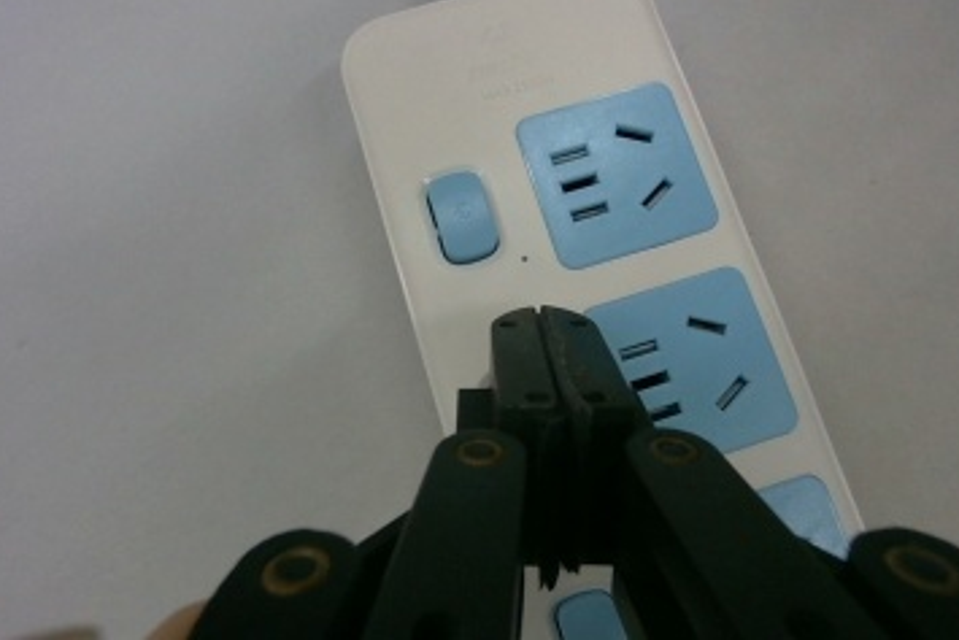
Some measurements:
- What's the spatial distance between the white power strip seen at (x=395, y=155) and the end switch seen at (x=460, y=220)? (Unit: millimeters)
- 21 mm
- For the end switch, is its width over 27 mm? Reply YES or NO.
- NO
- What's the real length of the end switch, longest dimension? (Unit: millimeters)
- 19 mm
